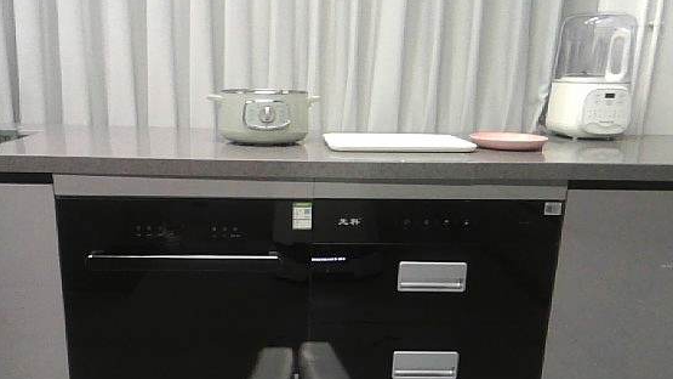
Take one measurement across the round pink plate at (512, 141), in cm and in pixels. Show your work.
True size ≈ 17.8 cm
Edges: (472, 139), (544, 143)
Apparent size = sqrt((544 - 472)^2 + (143 - 139)^2) = 72 px
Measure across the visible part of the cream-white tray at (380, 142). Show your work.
True size ≈ 39.3 cm
Edges: (325, 142), (473, 142)
Apparent size = 473 - 325 = 148 px
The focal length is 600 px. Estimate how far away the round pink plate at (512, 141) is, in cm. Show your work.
Depth = focal length * true size / apparent size = 600 * 17.8 / 72 = 148.3 cm
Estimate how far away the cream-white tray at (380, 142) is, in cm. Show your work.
Depth = focal length * true size / apparent size = 600 * 39.3 / 148 = 159.3 cm
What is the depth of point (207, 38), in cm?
189.7
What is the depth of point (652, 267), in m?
1.46
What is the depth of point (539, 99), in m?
1.96
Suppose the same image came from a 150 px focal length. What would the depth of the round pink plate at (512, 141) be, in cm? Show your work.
Depth = focal length * true size / apparent size = 150 * 17.8 / 72 = 37.1 cm
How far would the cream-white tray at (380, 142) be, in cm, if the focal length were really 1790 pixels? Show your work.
Depth = focal length * true size / apparent size = 1790 * 39.3 / 148 = 475.3 cm
